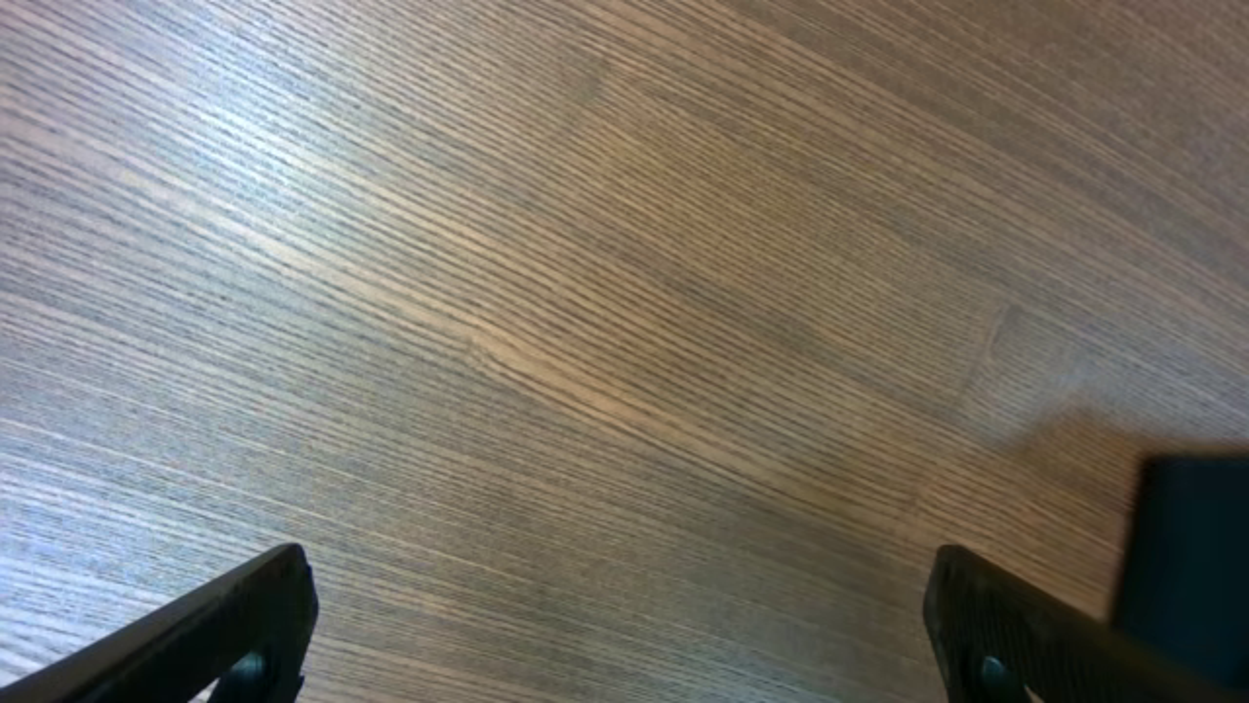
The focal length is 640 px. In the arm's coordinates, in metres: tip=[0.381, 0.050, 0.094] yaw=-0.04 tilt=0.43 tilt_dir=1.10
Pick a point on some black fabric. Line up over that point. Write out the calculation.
Black fabric: pixel (1181, 604)
Going straight down, the gripper lands at: (559, 435)
Error right in the picture ≈ 0.254 m
Error up in the picture ≈ -0.079 m
Picture right, in the arm's axes = (cos(yaw), sin(yaw)) = (cos(-0.04), sin(-0.04)) = (0.999, -0.040)
Picture up, in the arm's axes = (-sin(yaw), cos(yaw)) = (0.040, 0.999)
Move = error right · picture right + error up · picture up = 0.254 · (0.999, -0.040) + (-0.079) · (0.040, 0.999) = (0.251, -0.089) m
Target = tip + move = (0.381, 0.050) + (0.251, -0.089) = (0.632, -0.039) m
Distance to move = √(0.251² + (-0.089)²) = 0.266 m
Lined up to begin with (within 0.02 m)? 0.266 ≥ 0.02, so no
